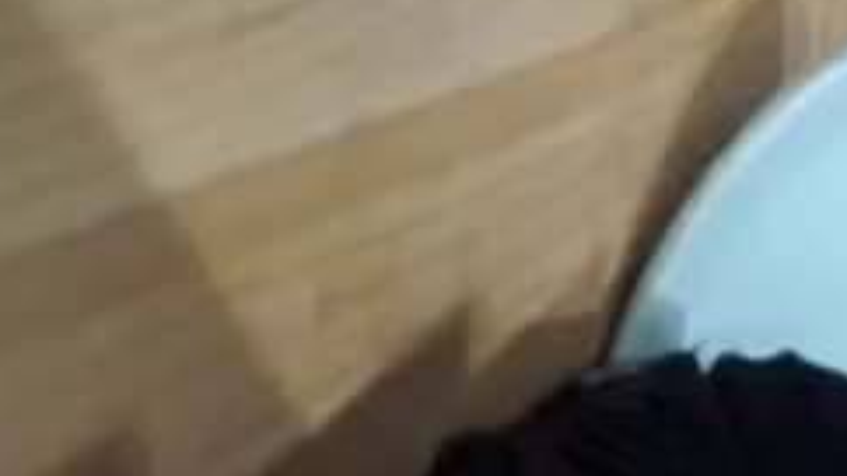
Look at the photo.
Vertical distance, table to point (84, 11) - 0.000 m
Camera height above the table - 0.056 m
